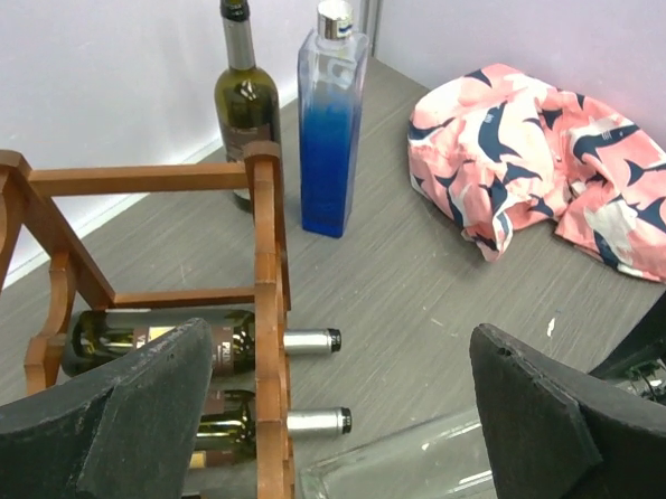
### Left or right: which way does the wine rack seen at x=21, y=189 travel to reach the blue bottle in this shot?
Right

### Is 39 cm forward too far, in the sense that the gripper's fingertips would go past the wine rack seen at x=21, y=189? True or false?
True

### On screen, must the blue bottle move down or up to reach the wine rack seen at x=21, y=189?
Down

